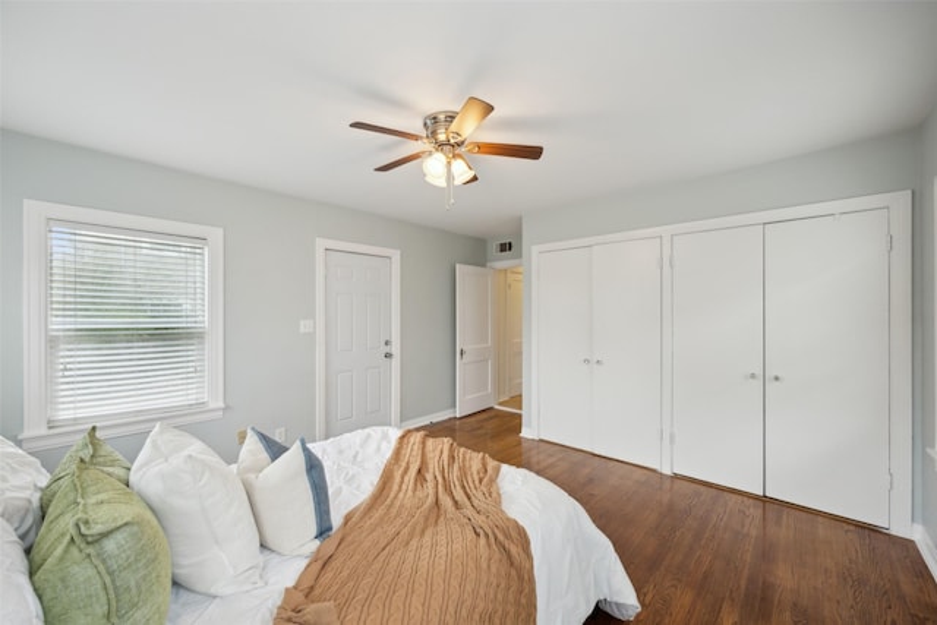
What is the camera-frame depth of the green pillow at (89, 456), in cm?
119.5
